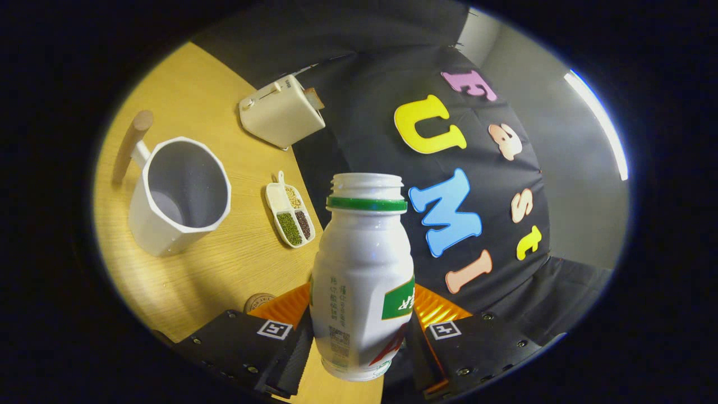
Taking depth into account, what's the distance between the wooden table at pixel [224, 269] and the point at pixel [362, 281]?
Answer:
19.6 cm
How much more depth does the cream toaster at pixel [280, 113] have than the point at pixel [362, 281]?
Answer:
27.3 cm
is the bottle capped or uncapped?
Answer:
uncapped
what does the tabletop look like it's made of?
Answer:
It looks like light-coloured wood or a wood-grain laminate.
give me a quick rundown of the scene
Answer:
A gripper with orange fingers is holding a white bottle over a light wood surface. A grey-white pitcher, a cream toaster and a small divided dish of grains or beans sit on the left. On the right, colourful cut-out letters are stuck on black fabric.
